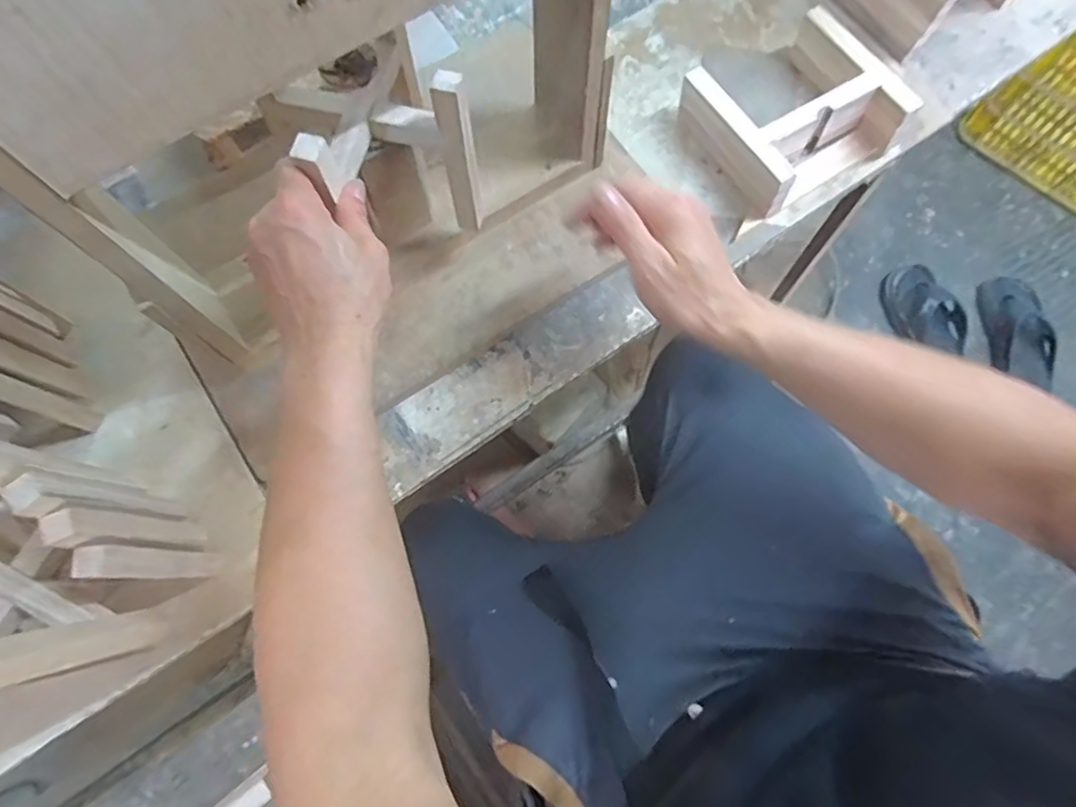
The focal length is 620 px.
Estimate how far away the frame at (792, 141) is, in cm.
60.6
